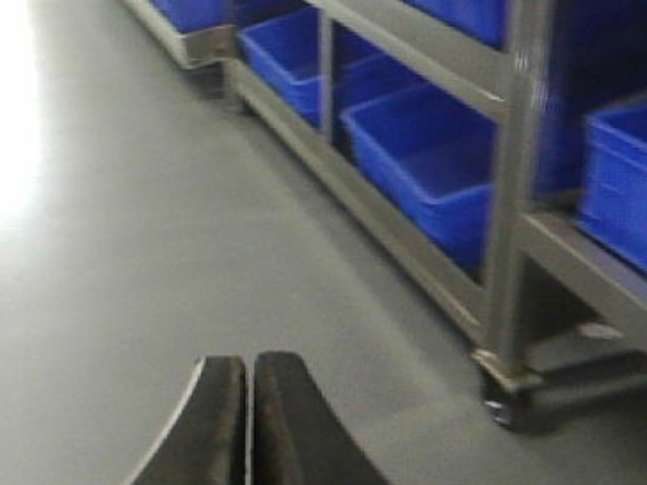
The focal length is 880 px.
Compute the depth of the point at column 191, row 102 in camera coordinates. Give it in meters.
Roughly 2.64 m.
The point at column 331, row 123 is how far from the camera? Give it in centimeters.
Close to 194 cm.
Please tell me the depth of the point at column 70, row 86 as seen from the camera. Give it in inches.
It's about 109 in away.
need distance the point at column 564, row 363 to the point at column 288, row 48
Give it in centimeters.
121 cm
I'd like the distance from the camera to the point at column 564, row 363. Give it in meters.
Roughly 1.53 m from the viewpoint.
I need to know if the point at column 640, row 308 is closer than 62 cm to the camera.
no
